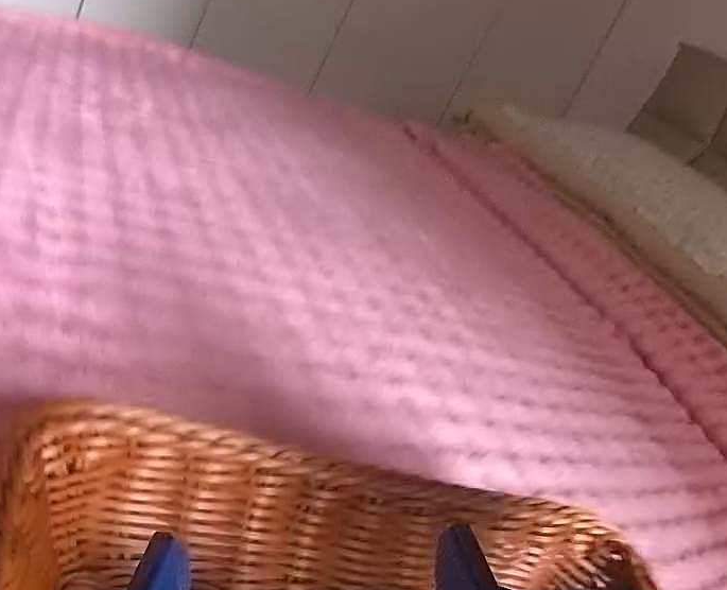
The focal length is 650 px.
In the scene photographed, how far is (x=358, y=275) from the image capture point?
57.3 cm

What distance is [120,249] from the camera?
426 millimetres

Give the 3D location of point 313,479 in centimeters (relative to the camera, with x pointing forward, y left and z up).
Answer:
(24.3, 1.9, -7.0)

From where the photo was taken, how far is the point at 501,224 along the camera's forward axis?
3.332 feet

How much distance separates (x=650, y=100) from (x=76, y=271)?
1.832 m

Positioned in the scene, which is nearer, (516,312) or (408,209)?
(516,312)

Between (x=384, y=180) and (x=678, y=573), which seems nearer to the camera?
(x=678, y=573)

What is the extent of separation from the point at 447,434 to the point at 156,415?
24.0 cm

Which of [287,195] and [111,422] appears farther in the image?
[287,195]

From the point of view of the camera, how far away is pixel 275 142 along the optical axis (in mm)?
830

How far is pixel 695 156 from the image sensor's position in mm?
1630

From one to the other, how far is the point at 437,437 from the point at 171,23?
172.1 cm

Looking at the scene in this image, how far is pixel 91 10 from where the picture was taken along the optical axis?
1.635 m

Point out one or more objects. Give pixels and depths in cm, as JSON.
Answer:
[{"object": "pink bedspread", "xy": [0, 235], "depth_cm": 37.6}, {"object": "brown wicker basket", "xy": [212, 489], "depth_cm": 23.2}]

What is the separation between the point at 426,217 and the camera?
845mm

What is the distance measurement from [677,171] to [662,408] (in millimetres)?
762

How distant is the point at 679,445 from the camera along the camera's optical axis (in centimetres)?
61.7

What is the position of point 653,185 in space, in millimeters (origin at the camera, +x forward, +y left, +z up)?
(1190, -569, 229)
